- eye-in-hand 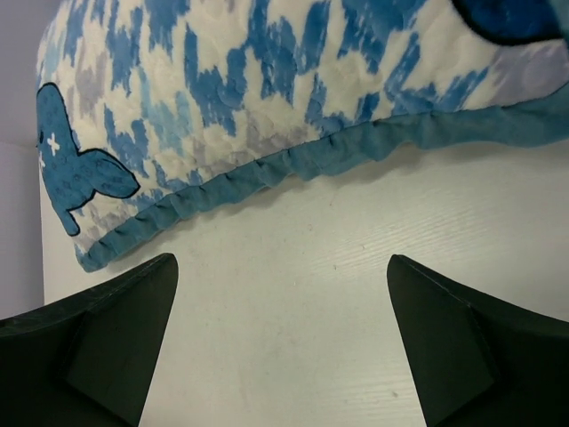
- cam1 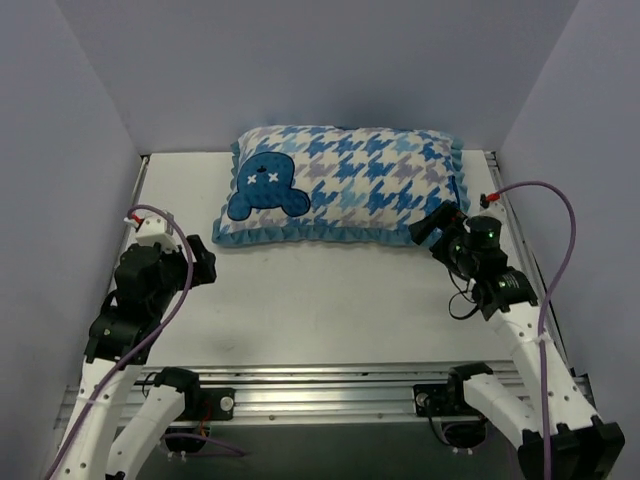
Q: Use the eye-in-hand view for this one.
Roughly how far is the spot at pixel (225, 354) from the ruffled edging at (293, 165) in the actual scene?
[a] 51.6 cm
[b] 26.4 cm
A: b
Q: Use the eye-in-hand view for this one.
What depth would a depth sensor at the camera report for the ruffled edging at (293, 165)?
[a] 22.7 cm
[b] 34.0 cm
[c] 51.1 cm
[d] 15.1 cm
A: b
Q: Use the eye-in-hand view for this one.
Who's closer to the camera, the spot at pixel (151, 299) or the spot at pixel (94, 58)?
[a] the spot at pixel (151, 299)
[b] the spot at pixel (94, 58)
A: a
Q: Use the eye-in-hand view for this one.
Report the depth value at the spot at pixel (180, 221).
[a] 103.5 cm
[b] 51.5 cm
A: b
